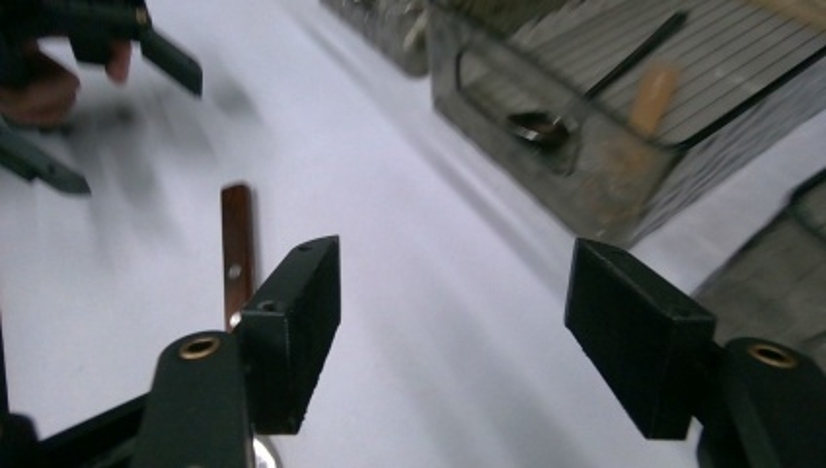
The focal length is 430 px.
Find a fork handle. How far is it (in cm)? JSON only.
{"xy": [234, 246], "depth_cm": 22.2}
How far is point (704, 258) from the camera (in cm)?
19.7
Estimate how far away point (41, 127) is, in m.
0.316
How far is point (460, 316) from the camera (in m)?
0.195
